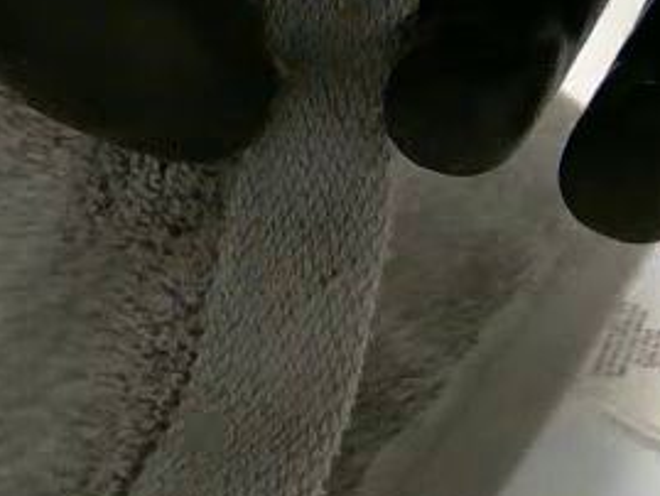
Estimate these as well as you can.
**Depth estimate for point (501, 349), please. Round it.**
Roughly 21 centimetres from the viewpoint.

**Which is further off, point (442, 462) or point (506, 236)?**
Point (506, 236) is further.

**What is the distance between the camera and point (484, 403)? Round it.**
Roughly 20 centimetres.

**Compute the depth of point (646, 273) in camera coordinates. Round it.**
Looks like 24 centimetres.

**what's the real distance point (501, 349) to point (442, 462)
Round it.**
3 centimetres or so.

